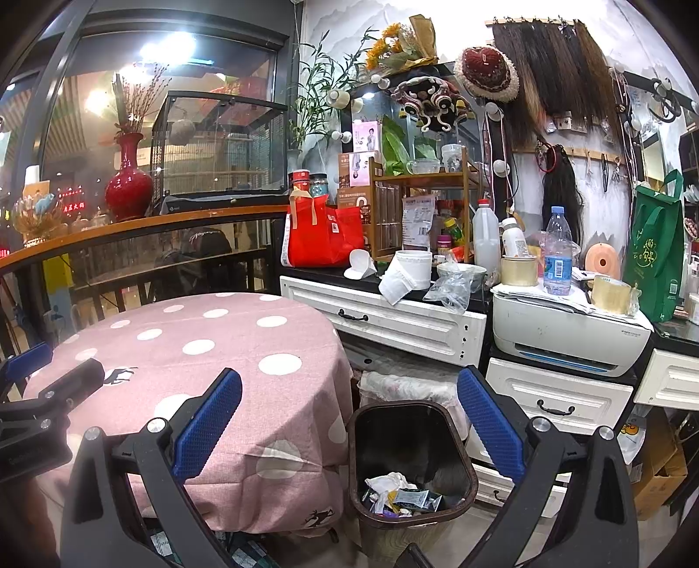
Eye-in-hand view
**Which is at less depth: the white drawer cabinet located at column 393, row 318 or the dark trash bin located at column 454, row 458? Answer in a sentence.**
I'd say the dark trash bin.

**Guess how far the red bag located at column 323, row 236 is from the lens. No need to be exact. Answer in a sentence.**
It's roughly 90cm from the lens.

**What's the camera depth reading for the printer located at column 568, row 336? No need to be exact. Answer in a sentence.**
Its depth is about 41cm.

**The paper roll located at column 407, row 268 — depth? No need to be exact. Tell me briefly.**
Close to 67cm.

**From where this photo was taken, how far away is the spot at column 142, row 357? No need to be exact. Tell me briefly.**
Roughly 40cm from the viewpoint.

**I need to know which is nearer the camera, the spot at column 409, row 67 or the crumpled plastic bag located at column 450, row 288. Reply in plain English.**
Looks like the crumpled plastic bag located at column 450, row 288.

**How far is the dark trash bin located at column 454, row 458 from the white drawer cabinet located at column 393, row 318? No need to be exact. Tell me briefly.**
Around 41cm, point to point.

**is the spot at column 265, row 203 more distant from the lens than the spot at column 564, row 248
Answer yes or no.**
yes

